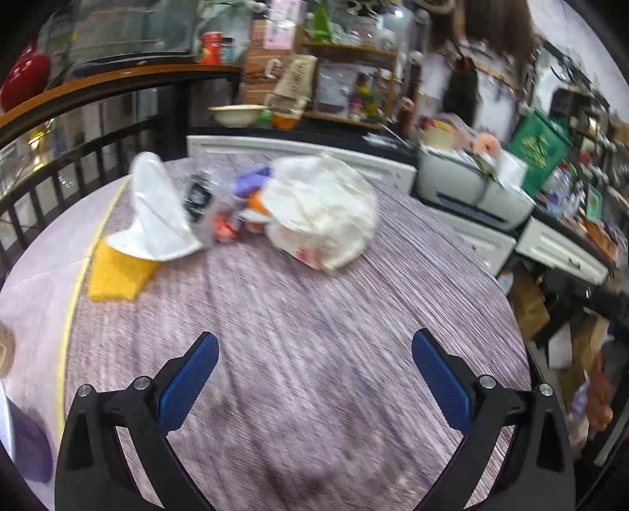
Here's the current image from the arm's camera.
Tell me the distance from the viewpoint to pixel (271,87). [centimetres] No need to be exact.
roughly 76 centimetres
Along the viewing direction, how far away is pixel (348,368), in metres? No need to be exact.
roughly 0.16 metres
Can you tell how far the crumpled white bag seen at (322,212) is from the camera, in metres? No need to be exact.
roughly 0.20 metres
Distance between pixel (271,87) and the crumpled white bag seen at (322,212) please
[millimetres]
roughly 885 millimetres
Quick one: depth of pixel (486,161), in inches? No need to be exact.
roughly 21 inches
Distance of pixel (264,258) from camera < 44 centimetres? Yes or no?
yes
